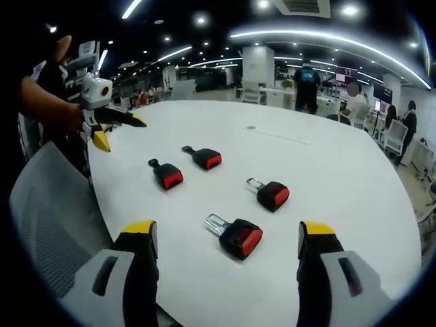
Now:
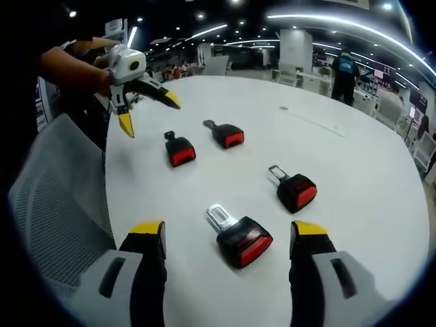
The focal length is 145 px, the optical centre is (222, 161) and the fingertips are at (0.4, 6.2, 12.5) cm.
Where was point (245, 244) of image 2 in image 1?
[243, 237]
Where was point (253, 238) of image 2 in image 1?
[247, 232]
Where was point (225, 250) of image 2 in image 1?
[227, 246]
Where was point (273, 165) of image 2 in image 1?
[250, 178]
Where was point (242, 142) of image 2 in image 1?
[220, 162]
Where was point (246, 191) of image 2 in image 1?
[231, 201]
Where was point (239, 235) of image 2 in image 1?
[236, 232]
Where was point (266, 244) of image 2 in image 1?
[258, 235]
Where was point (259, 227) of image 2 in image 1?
[250, 224]
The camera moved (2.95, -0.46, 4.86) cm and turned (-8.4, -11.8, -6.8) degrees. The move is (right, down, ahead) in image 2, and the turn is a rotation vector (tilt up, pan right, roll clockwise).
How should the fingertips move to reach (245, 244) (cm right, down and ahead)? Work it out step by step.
Match in image 1: (243, 237)
Lens distortion: noticeable, but triangulation still works here
Without the rotation = (243, 237) rotated by (8.4, 11.8, 6.8) degrees = (264, 218)
Parallax in y = 218 - 244 = -26 px
Pixels from centre = 218 - 161 = 57 px
Depth = (focal length · move down - pixels from centre · move ahead) / parallax = (145 · (-0.46) - 57 · 4.86) / (-26) = (-66.7 - 277.02) / (-26) = -343.72 / (-26) = 13.2 cm
Right of the camera ≈ 2.4 cm
Down from the camera ≈ 8.7 cm
Offset = (right, down, depth) - fingertips = (2.4, 8.7, 13.2) - (0.4, 6.2, 12.5) = (2.0, 2.5, 0.7) cm
Would closing now pinch that exact spot? no
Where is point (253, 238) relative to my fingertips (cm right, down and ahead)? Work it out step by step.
Match in image 1: (247, 232)
Lens distortion: noticeable, but triangulation still works here
Without the rotation = (247, 232) rotated by (8.4, 11.8, 6.8) degrees = (269, 214)
Parallax in y = 214 - 238 = -24 px
Pixels from centre = 214 - 161 = 53 px
Depth = (focal length · move down - pixels from centre · move ahead) / parallax = (145 · (-0.46) - 53 · 4.86) / (-24) = (-66.7 - 257.58) / (-24) = -324.28 / (-24) = 13.5 cm
Right of the camera ≈ 3.2 cm
Down from the camera ≈ 8.1 cm
Offset = (right, down, depth) - fingertips = (3.2, 8.1, 13.5) - (0.4, 6.2, 12.5) = (2.8, 1.9, 1.0) cm
Would closing now pinch that exact spot? no
